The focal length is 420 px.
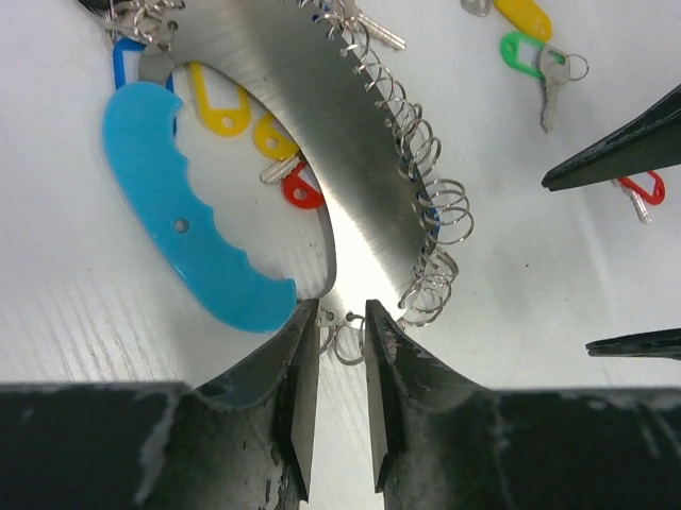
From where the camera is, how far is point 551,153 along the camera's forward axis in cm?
25.2

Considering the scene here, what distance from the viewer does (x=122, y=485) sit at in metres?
0.03

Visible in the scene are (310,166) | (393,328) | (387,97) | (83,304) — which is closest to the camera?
(393,328)

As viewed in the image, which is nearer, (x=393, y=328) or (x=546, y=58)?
(x=393, y=328)

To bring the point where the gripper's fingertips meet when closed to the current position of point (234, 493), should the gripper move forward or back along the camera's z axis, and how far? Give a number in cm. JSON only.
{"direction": "back", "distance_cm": 9.3}

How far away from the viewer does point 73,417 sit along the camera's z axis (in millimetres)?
32

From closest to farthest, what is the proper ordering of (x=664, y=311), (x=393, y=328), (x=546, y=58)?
1. (x=393, y=328)
2. (x=546, y=58)
3. (x=664, y=311)

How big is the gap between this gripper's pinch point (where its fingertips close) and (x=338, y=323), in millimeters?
44

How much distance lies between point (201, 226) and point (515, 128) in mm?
186

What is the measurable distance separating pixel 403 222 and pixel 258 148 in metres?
0.08

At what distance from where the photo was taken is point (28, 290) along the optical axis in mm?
150

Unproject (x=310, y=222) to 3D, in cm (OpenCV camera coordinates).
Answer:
(-1.7, -1.5, 19.2)

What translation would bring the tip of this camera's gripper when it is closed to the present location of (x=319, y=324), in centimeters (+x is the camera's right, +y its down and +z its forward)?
(-1.0, 1.2, 3.8)

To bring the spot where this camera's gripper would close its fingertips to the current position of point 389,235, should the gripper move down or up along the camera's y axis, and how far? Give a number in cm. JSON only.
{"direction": "up", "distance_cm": 2.8}

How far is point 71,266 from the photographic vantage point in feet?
0.51

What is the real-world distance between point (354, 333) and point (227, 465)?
146 millimetres

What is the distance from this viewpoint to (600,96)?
273 millimetres

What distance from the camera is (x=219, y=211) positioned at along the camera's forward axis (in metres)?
0.18

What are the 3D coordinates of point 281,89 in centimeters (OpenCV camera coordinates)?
(-3.0, -7.6, 19.0)

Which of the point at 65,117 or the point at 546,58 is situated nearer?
the point at 65,117

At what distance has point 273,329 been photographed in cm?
17.9

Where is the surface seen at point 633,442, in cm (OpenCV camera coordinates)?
(2.1, 1.4, 3.1)

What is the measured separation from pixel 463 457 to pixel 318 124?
0.17m

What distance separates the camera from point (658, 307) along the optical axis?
0.28 m

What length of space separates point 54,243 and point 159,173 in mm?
46

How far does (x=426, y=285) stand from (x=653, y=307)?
17.8 cm

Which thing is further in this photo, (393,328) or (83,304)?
(83,304)
